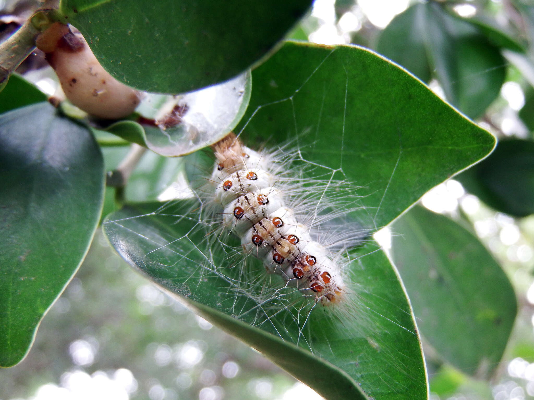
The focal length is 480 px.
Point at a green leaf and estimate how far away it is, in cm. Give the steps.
Position in the image: (362, 123)
Endpoints: (253, 76), (462, 168)
Apparent size = sqrt((462 - 253)**2 + (168 - 76)**2) = 228 px
True size ~ 3.1 cm
Depth = focal length * true size / apparent size = 480 * 3.1 / 228 = 6.5 cm
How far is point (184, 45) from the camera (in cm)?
4.6
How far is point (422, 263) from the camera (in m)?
0.102
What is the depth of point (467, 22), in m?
0.105
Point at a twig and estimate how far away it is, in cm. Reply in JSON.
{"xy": [125, 167], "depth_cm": 8.2}
